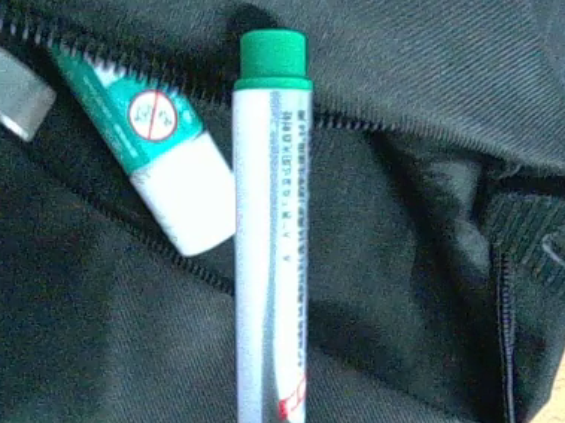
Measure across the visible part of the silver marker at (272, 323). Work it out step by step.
Physical size ≈ 1.0 cm
Opposite edges: (236, 323), (306, 323)
Apparent size = 306 - 236 = 70 px
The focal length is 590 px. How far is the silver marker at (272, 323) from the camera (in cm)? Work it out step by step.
Distance = focal length · physical size / apparent size = 590 · 1.0 / 70 = 8.4 cm
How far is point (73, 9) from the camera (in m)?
0.080
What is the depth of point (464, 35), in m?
0.106
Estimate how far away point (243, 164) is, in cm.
8.1
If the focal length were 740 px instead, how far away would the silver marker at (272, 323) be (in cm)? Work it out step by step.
Distance = focal length · physical size / apparent size = 740 · 1.0 / 70 = 10.6 cm
